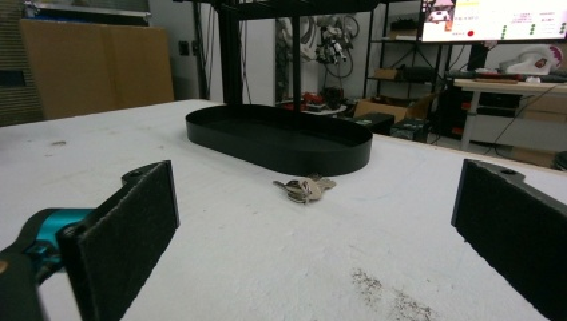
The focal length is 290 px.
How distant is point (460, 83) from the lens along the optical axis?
1.25m

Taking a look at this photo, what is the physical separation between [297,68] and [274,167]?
0.18 m

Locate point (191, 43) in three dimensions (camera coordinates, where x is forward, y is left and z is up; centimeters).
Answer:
(205.5, 64.7, 82.8)

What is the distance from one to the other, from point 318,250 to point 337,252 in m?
0.01

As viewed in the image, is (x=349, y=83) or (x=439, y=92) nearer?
(x=439, y=92)

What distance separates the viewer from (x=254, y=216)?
24.6 cm

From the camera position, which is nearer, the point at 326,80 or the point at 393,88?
the point at 393,88

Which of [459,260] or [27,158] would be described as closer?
[459,260]

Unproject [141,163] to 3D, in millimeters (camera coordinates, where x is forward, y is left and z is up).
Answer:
(351, 172, -4)

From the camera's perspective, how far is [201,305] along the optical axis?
16.1cm

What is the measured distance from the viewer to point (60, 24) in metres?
1.52

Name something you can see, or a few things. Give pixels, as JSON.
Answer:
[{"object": "tray", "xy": [281, 143]}]

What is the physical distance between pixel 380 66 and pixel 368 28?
1.377 ft

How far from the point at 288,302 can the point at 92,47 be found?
1.98 meters

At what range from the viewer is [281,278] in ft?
0.58

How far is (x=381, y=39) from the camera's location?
9.798 feet

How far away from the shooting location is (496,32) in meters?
1.40

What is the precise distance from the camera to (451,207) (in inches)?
10.13
